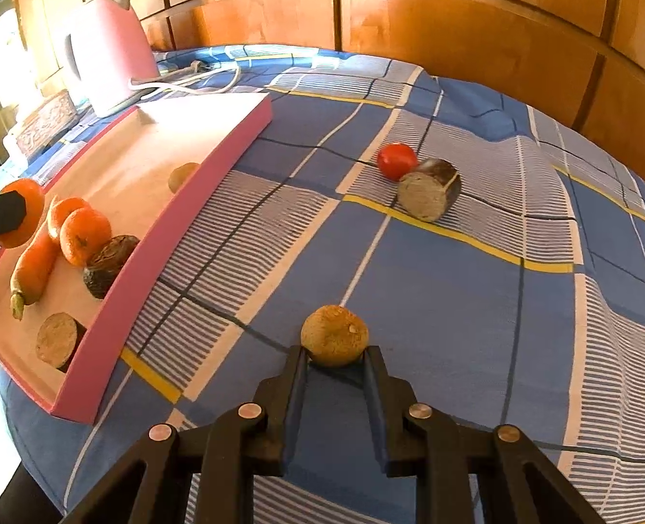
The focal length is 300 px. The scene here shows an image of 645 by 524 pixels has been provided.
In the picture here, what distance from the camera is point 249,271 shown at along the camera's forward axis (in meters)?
0.157

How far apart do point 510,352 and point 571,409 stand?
0.160 feet

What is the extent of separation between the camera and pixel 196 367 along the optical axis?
12.3 cm

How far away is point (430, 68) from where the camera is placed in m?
0.348

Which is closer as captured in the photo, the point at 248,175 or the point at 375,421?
the point at 375,421

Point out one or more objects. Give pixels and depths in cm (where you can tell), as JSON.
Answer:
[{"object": "red tomato", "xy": [396, 161], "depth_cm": 19.5}, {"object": "blue checked cloth", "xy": [461, 286], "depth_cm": 14.9}, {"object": "round brown fruit", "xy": [336, 334], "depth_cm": 11.3}, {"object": "carrot", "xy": [34, 262]}, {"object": "pink tray", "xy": [225, 156], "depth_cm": 20.3}]

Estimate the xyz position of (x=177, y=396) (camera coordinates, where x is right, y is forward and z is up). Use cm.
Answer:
(-6.7, 11.3, -6.0)

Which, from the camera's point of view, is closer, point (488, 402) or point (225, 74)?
point (488, 402)

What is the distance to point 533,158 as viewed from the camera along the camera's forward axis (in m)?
0.205

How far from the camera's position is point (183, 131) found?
10.45 inches

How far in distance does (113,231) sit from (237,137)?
0.119m

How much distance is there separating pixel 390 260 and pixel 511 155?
180mm

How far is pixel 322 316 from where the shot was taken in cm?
11.7

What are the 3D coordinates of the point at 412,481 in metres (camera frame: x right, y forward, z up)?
(0.035, 0.090, -0.086)

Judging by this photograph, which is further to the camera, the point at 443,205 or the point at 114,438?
the point at 443,205

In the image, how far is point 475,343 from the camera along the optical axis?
0.418ft

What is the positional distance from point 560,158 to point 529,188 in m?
0.114

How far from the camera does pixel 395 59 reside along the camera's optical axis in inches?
14.17
